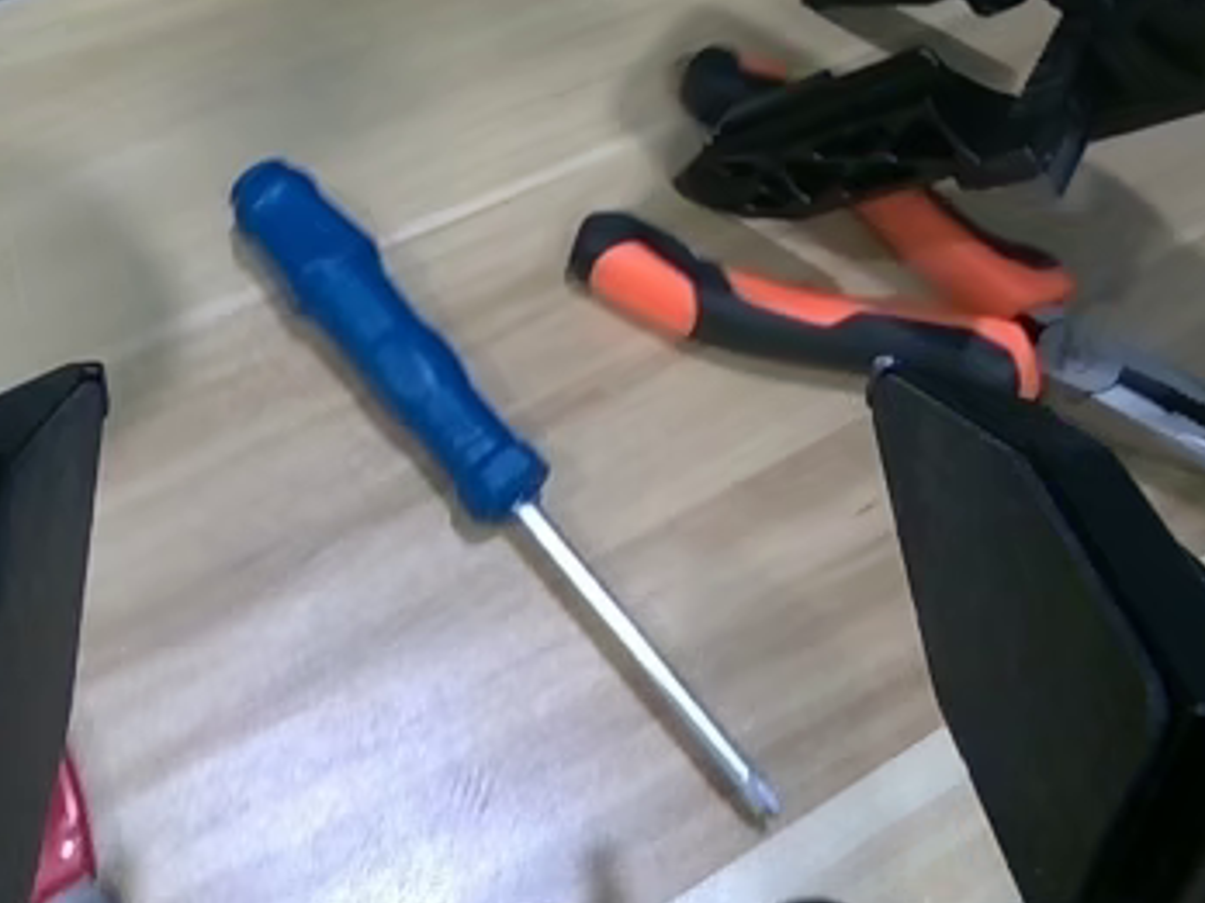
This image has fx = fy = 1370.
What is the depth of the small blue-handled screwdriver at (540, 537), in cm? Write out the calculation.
Physical span ≈ 15.7 cm
Edges: (253, 171), (764, 821)
Span in pixels = √((764 − 253)² + (821 − 171)²) = 827 px
Distance = focal length × physical span ÷ span in pixels = 1370 × 15.7 ÷ 827 = 26.0 cm
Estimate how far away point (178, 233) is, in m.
0.285
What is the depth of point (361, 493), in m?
0.259
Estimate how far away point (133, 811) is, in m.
0.225
